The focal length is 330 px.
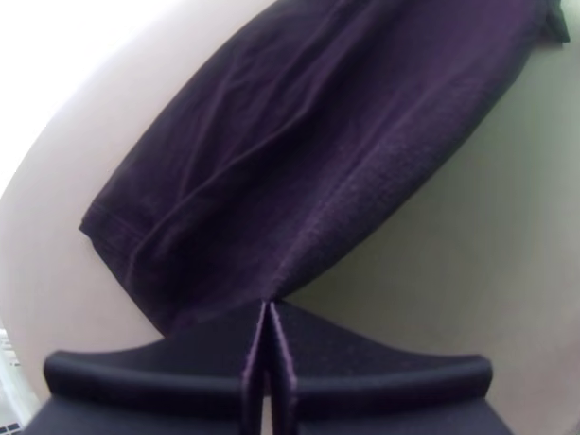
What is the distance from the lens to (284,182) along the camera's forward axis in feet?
0.847

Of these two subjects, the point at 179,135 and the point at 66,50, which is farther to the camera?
the point at 66,50

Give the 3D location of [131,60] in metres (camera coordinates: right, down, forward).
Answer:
(-0.215, -0.221, 0.377)

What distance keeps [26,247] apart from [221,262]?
0.999ft

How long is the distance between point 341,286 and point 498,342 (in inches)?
5.36

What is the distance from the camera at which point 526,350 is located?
192mm

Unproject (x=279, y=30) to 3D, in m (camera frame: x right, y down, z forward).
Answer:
(-0.008, -0.188, 0.291)

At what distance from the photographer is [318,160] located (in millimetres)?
254

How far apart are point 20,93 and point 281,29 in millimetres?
500

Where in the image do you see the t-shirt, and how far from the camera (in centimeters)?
[326, 150], 25.4 centimeters

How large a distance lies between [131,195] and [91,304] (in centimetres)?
12.2

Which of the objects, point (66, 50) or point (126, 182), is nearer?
point (126, 182)

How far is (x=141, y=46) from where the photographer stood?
1.251ft

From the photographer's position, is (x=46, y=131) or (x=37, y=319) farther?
(x=46, y=131)

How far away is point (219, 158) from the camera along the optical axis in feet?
0.899

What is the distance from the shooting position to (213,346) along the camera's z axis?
0.193ft

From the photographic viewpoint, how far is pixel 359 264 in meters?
0.241

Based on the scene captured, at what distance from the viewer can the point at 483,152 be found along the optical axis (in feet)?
0.799
